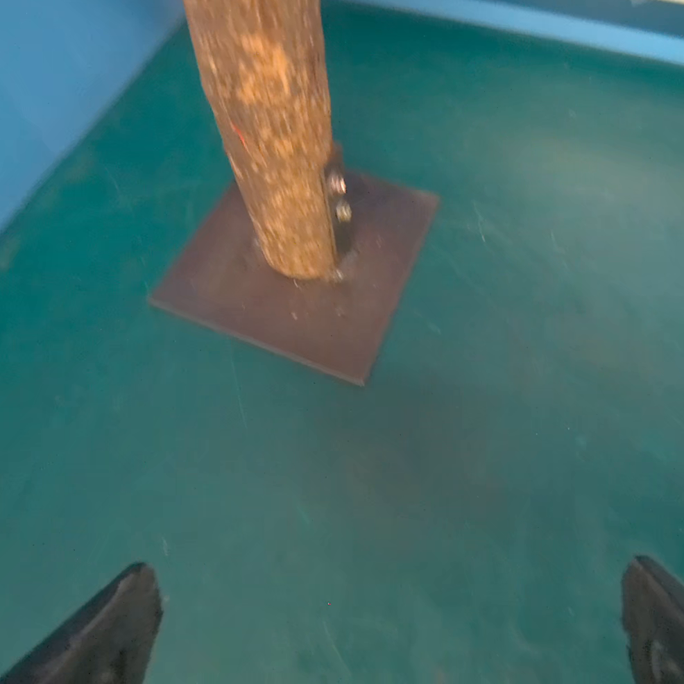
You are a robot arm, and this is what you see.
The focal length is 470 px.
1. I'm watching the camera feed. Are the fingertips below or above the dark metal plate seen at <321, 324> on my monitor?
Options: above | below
below
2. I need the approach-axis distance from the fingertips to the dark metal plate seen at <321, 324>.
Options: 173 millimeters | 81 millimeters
173 millimeters
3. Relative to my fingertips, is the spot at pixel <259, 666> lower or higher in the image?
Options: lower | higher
lower
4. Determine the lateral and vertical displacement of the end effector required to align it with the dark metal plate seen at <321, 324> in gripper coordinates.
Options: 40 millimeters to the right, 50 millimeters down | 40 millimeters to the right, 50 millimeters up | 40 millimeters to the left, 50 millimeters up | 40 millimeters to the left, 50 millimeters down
40 millimeters to the left, 50 millimeters down
